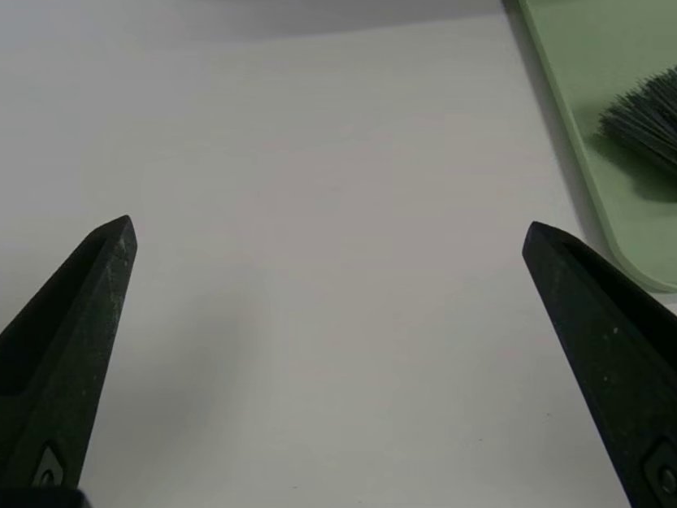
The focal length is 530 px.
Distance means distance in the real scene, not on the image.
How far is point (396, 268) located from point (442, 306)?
34 mm

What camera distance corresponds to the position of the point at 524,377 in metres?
0.292

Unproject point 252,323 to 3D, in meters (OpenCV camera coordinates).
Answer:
(-0.050, 0.039, 0.297)

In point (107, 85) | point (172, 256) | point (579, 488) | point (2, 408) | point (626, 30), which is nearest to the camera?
point (2, 408)

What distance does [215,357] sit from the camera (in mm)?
288

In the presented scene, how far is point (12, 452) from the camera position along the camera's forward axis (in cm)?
6.2

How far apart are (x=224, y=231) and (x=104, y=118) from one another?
12.4 centimetres

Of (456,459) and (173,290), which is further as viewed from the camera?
(173,290)

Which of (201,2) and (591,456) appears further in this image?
(201,2)

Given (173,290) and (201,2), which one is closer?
(173,290)

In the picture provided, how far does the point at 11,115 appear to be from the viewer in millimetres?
345

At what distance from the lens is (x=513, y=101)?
1.187 ft

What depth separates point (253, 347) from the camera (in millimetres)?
291

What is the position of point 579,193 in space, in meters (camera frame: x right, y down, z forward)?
(0.147, -0.037, 0.337)

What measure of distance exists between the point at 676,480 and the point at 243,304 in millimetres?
244

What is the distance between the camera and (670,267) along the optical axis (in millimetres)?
317

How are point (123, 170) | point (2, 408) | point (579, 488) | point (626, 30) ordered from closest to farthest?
1. point (2, 408)
2. point (579, 488)
3. point (123, 170)
4. point (626, 30)

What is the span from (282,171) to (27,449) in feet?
0.921

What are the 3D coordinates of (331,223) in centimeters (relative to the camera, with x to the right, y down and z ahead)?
(-0.5, -1.9, 32.2)

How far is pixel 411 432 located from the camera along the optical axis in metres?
0.278

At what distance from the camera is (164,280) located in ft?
0.998

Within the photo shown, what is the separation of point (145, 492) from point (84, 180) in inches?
7.70

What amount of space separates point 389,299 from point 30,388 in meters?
0.246
